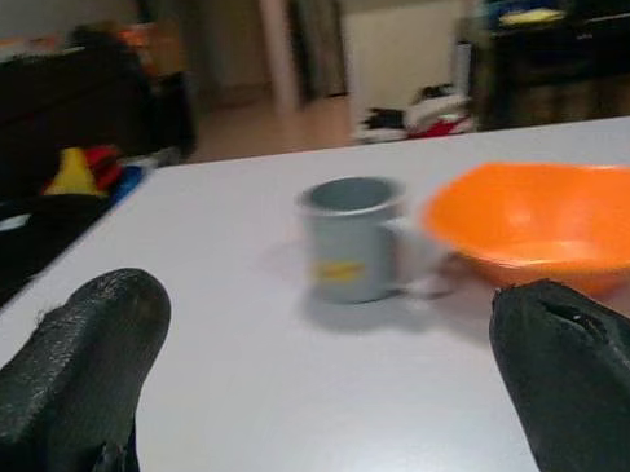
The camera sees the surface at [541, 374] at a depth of 3.3 in.
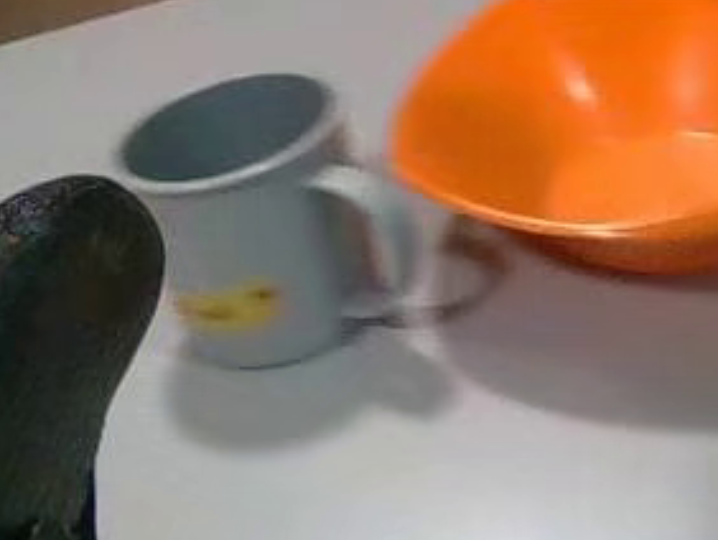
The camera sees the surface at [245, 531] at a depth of 12.5 in.
